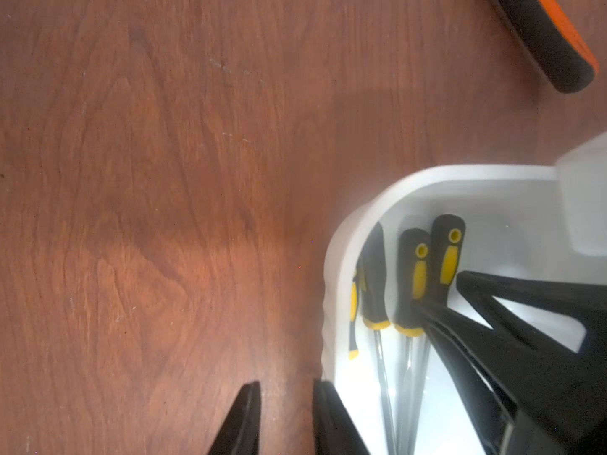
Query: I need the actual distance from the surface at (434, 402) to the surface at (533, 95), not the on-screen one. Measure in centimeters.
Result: 20.2 cm.
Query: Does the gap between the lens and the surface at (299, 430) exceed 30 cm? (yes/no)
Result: No.
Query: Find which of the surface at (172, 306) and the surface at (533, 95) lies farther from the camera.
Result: The surface at (533, 95).
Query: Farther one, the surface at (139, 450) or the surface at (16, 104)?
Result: The surface at (139, 450).
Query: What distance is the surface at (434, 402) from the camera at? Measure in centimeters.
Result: 19.4 cm.
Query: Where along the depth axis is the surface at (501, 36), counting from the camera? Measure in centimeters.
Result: 18.6 cm.
